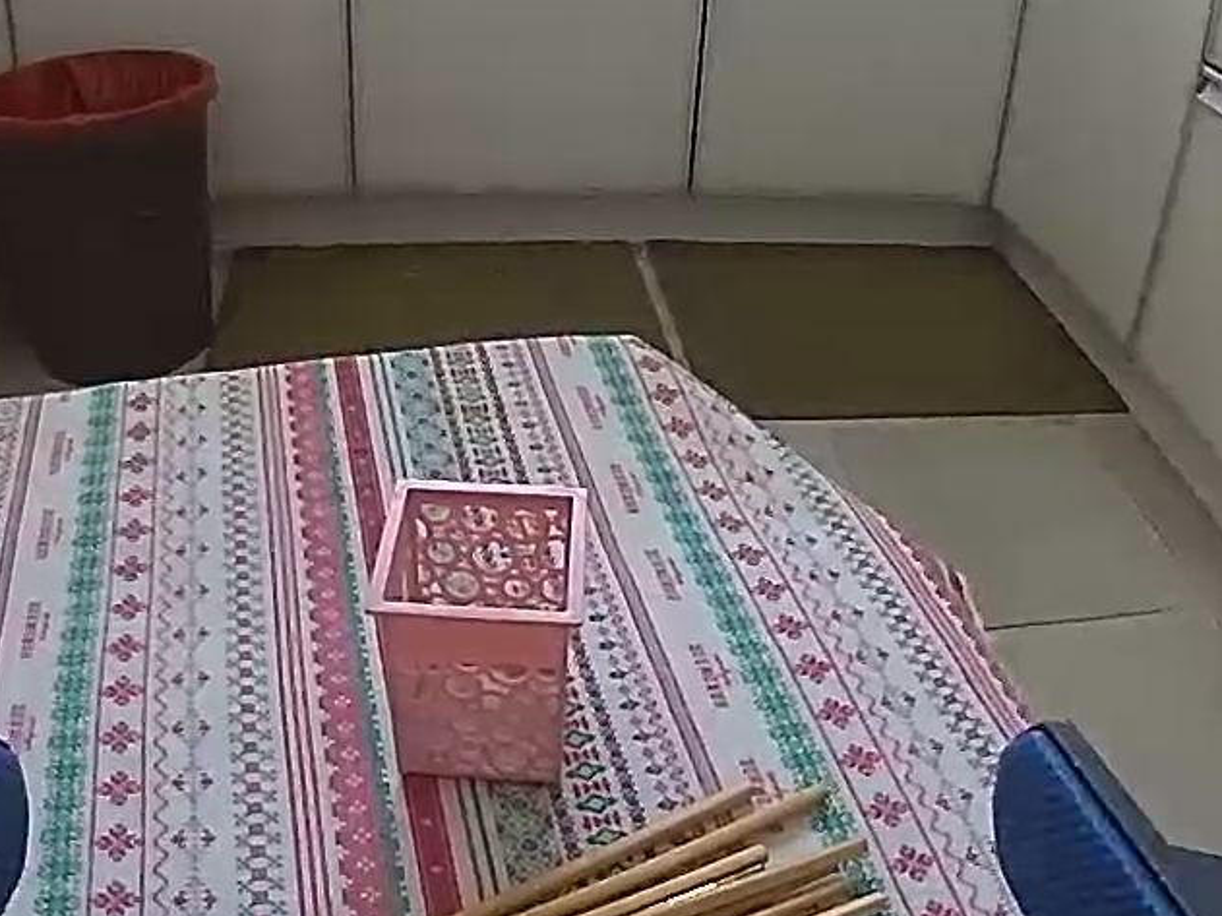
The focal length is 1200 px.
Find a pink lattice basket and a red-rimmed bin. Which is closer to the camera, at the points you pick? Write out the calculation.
Pink lattice basket: at (479, 572), depth ≈ 49.3 cm
Red-rimmed bin: at (91, 142), depth ≈ 103.9 cm
Compare the depths: 49.3 < 103.9
Answer: pink lattice basket
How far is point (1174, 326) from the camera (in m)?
1.045
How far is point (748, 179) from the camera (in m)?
1.428
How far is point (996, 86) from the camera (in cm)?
136.5
